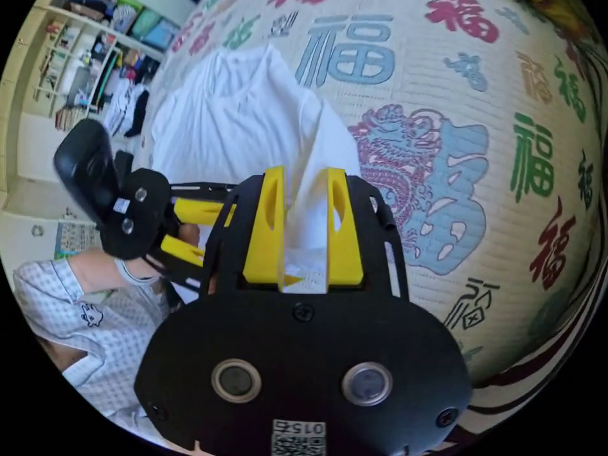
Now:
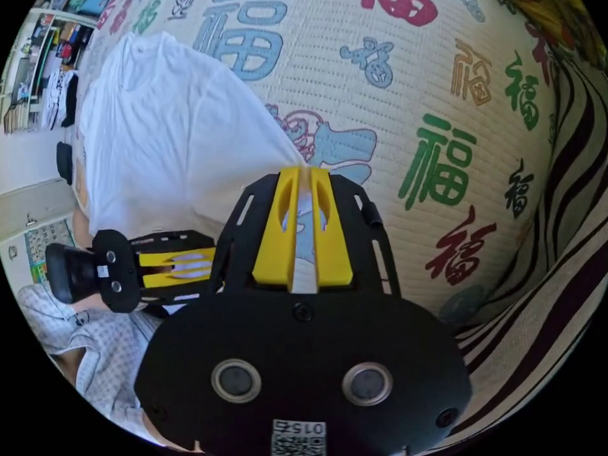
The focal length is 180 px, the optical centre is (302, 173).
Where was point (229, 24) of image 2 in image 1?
[339, 40]
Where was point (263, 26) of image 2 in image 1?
[372, 42]
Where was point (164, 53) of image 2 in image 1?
[267, 63]
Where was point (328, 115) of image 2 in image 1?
[448, 113]
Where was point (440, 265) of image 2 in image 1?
[540, 265]
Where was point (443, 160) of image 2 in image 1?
[534, 153]
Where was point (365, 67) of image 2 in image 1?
[466, 74]
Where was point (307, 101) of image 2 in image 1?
[428, 101]
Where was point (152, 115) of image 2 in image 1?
[253, 117]
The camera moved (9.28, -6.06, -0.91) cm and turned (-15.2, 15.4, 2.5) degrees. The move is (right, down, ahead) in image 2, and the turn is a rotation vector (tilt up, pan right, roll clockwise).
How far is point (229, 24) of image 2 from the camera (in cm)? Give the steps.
Same point in image 1: (339, 40)
Lens distortion: too large to triangulate
Depth ~ 18.9 cm
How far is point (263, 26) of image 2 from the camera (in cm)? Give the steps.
Same point in image 1: (372, 42)
Lens distortion: too large to triangulate
Depth ~ 18.4 cm
